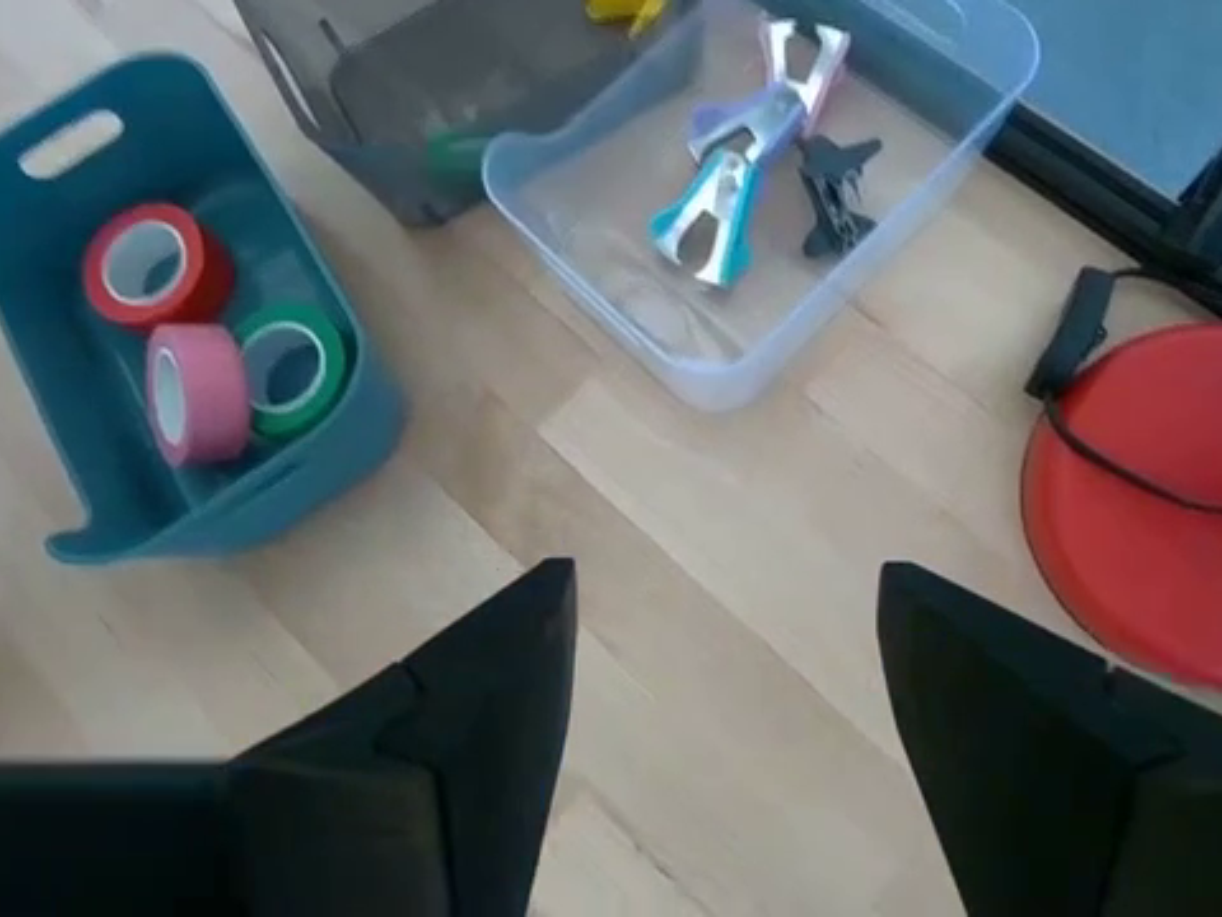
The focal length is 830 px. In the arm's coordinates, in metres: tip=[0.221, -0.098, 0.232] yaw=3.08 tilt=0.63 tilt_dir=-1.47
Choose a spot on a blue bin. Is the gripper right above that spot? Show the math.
Blue bin: at (3, 225)
Where the gripper would land: (753, 651)
Gap right in the picture ≈ -0.332 m
Gap up in the picture ≈ 0.186 m
Picture right, in the arm's axes = (cos(yaw), sin(yaw)) = (cos(3.08), sin(3.08)) = (-0.998, 0.062)
Picture up, in the arm's axes = (-sin(yaw), cos(yaw)) = (-0.062, -0.998)
Move = gap right * picture right + gap up * picture up = -0.332 * (-0.998, 0.062) + 0.186 * (-0.062, -0.998) = (0.320, -0.206) m
Target = tip + move = (0.221, -0.098) + (0.320, -0.206) = (0.541, -0.304) m
Length of the move = sqrt(0.320^2 + (-0.206)^2) = 0.381 m
Lined up (within 0.02 m)? 0.381 >= 0.02, so no
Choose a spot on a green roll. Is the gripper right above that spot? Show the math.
Green roll: at (291, 342)
Where the gripper would land: (753, 651)
Gap right in the picture ≈ -0.213 m
Gap up in the picture ≈ 0.142 m
Picture right, in the arm's axes = (cos(yaw), sin(yaw)) = (cos(3.08), sin(3.08)) = (-0.998, 0.062)
Picture up, in the arm's axes = (-sin(yaw), cos(yaw)) = (-0.062, -0.998)
Move = gap right * picture right + gap up * picture up = -0.213 * (-0.998, 0.062) + 0.142 * (-0.062, -0.998) = (0.204, -0.155) m
Target = tip + move = (0.221, -0.098) + (0.204, -0.155) = (0.425, -0.253) m
Length of the move = sqrt(0.204^2 + (-0.155)^2) = 0.256 m
Lined up (within 0.02 m)? 0.256 >= 0.02, so no
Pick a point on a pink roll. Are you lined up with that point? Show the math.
Pink roll: at (194, 360)
Where the gripper would land: (753, 651)
Gap right in the picture ≈ -0.230 m
Gap up in the picture ≈ 0.117 m
Picture right, in the arm's axes = (cos(yaw), sin(yaw)) = (cos(3.08), sin(3.08)) = (-0.998, 0.062)
Picture up, in the arm's axes = (-sin(yaw), cos(yaw)) = (-0.062, -0.998)
Move = gap right * picture right + gap up * picture up = -0.230 * (-0.998, 0.062) + 0.117 * (-0.062, -0.998) = (0.222, -0.131) m
Target = tip + move = (0.221, -0.098) + (0.222, -0.131) = (0.443, -0.229) m
Length of the move = sqrt(0.222^2 + (-0.131)^2) = 0.258 m
Lined up (within 0.02 m)? 0.258 >= 0.02, so no
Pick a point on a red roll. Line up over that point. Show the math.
Red roll: at (156, 263)
Where the gripper would land: (753, 651)
Gap right in the picture ≈ -0.286 m
Gap up in the picture ≈ 0.185 m
Picture right, in the arm's axes = (cos(yaw), sin(yaw)) = (cos(3.08), sin(3.08)) = (-0.998, 0.062)
Picture up, in the arm's axes = (-sin(yaw), cos(yaw)) = (-0.062, -0.998)
Move = gap right * picture right + gap up * picture up = -0.286 * (-0.998, 0.062) + 0.185 * (-0.062, -0.998) = (0.274, -0.202) m
Target = tip + move = (0.221, -0.098) + (0.274, -0.202) = (0.495, -0.300) m
Length of the move = sqrt(0.274^2 + (-0.202)^2) = 0.340 m
Lined up to begin with (within 0.02 m)? 0.340 >= 0.02, so no
